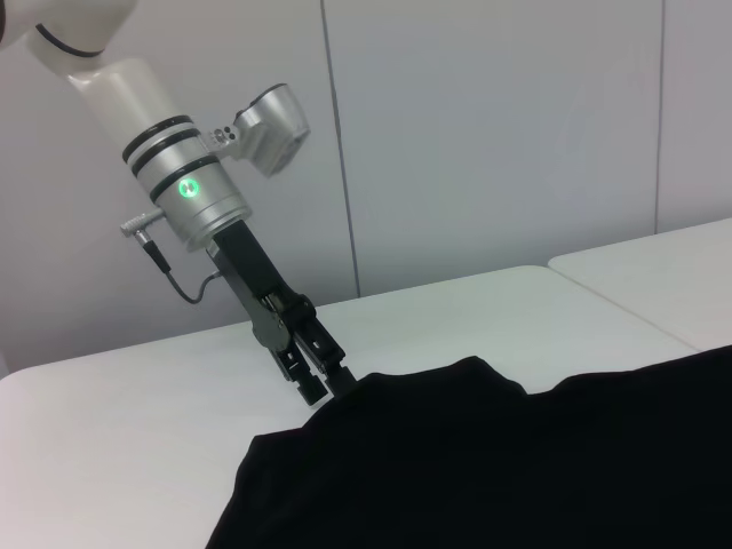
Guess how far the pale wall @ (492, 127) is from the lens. 81.2 centimeters.
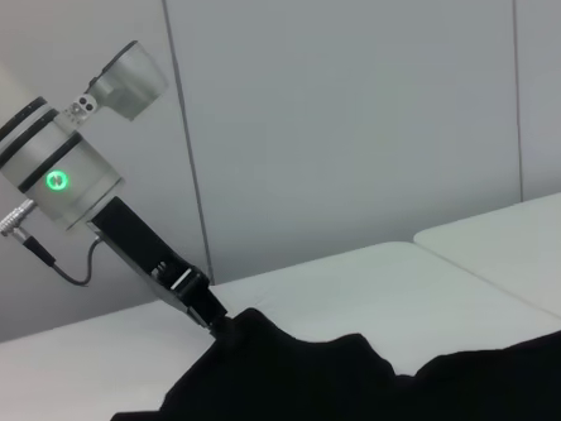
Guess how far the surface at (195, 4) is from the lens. 77.2 centimeters.
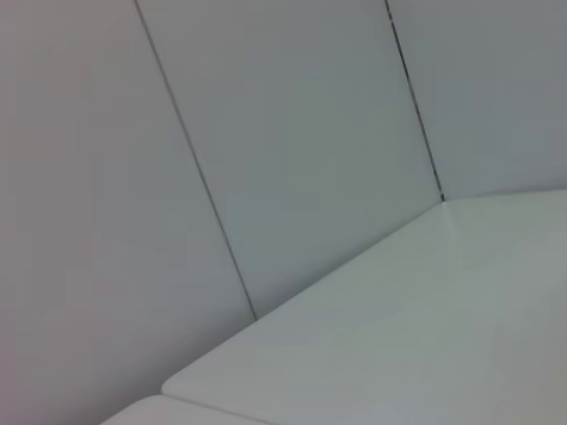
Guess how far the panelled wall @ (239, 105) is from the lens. 95.8 centimeters.
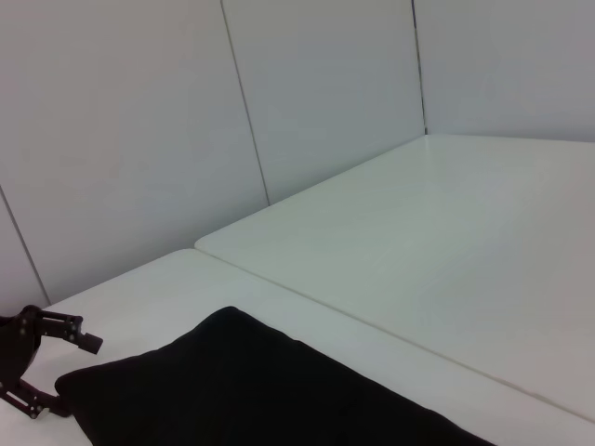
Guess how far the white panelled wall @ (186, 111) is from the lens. 89.4 centimeters.
